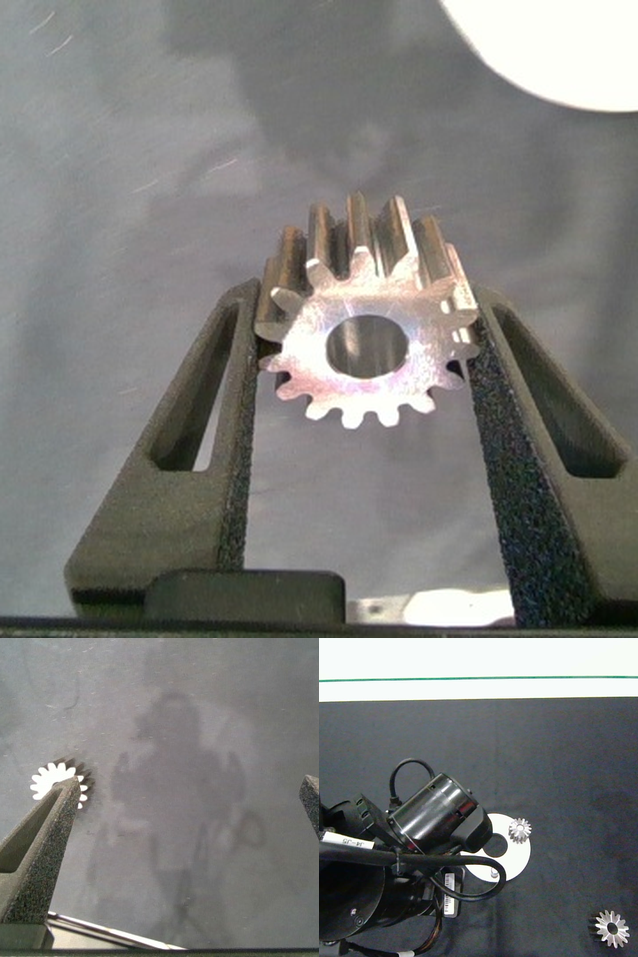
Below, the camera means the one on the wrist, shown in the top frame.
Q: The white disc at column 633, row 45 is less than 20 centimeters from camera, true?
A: Yes
